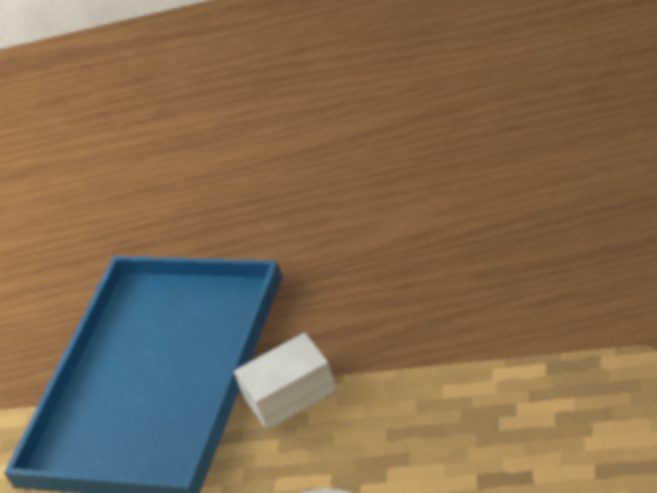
Which one's nearer, pixel x=15, y=355 or pixel x=361, y=469?
=> Going with pixel x=361, y=469.
What depth would a depth sensor at the camera report for the tray at x=147, y=379?
=> Close to 39.3 inches.
So is pixel x=71, y=253 further from the camera than 30 inches, would you say? (Y/N)
=> Y.
From where this photo was taken, how far away is pixel x=375, y=473?
=> Maybe 35.1 inches.
Does the gap between the lens and pixel x=621, y=401 exceed 70 inches? (Y/N)
=> N.
How far do you reckon pixel x=71, y=253 is from the tray at x=147, y=379?
=> roughly 7.1 inches
